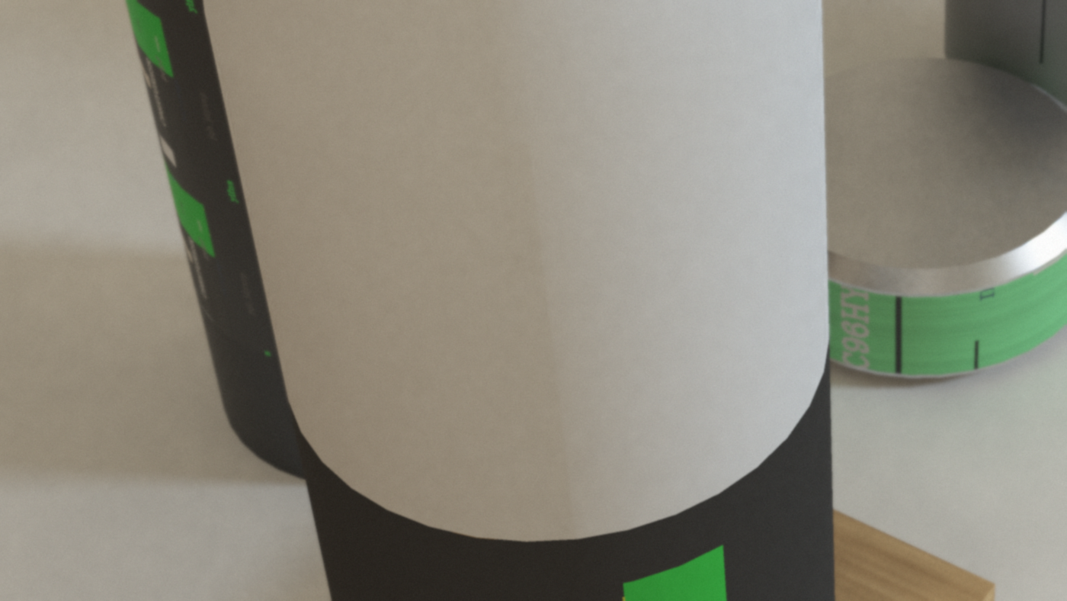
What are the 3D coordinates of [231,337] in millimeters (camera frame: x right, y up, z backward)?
(-68, -8, -613)

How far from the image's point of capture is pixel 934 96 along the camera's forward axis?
2.166ft

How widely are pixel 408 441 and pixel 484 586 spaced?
3.1 cm

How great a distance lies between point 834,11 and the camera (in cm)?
74.5

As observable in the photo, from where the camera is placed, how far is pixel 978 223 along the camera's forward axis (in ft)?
2.05

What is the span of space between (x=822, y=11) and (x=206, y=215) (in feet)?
0.74

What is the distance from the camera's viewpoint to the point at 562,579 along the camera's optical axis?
41.2 cm

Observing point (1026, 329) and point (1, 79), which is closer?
point (1026, 329)

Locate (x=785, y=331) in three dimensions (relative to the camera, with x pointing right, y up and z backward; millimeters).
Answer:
(37, -5, -403)

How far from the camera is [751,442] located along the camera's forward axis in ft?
1.34

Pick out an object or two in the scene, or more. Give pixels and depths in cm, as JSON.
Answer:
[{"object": "can", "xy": [943, 216], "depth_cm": 62.9}]

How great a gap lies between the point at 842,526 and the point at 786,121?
20.3 cm

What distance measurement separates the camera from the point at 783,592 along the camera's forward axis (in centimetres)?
43.9

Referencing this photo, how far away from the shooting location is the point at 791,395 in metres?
0.41

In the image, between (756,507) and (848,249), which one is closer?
(756,507)

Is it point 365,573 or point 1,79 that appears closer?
point 365,573

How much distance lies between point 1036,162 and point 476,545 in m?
0.27

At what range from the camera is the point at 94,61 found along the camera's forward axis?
0.76 meters
